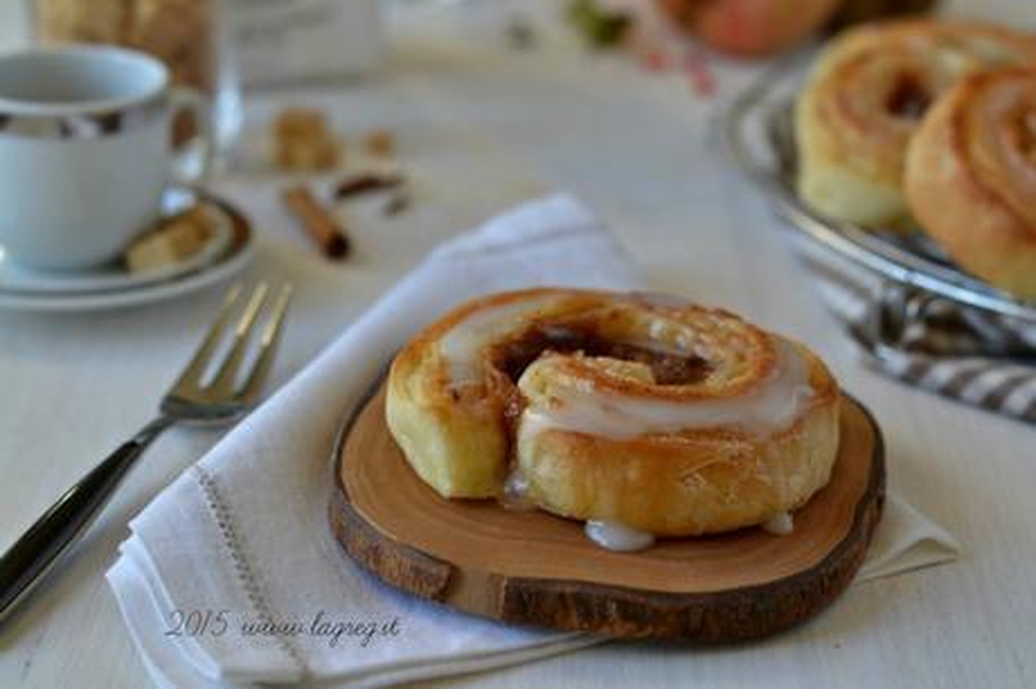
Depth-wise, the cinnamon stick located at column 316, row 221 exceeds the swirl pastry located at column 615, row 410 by one hundred ninety-one millimetres.
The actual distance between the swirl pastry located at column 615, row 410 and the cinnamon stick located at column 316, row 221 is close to two hundred thirteen millimetres.
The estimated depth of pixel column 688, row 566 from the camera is four hundred sixty-two millimetres.
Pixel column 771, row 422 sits four hundred seventy-eight millimetres from the camera.
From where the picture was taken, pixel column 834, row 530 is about four hundred seventy-eight millimetres away.
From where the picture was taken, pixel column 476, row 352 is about five hundred four millimetres away.
